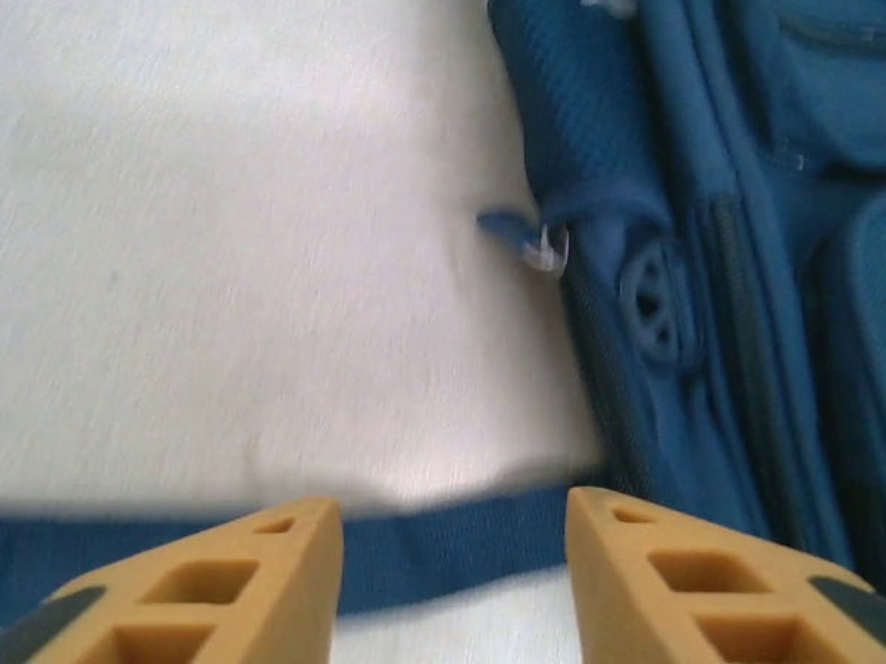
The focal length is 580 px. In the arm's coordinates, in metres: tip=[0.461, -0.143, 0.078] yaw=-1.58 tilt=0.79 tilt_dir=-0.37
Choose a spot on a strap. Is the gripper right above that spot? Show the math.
Strap: pixel (109, 538)
Spot straight below the gripper: (374, 499)
Error right in the picture ≈ -0.059 m
Error up in the picture ≈ -0.008 m
Picture right, in the arm's axes = (cos(yaw), sin(yaw)) = (cos(-1.58), sin(-1.58)) = (-0.009, -1.000)
Picture up, in the arm's axes = (-sin(yaw), cos(yaw)) = (1.000, -0.009)
Move = error right × picture right + error up × picture up = -0.059 × (-0.009, -1.000) + (-0.008) × (1.000, -0.009) = (-0.007, 0.059) m
New position = tip + move = (0.461, -0.143) + (-0.007, 0.059) = (0.454, -0.084) m
Length of the move = √((-0.007)² + 0.059²) = 0.059 m
Lined up (within 0.02 m)? 0.059 ≥ 0.02, so no
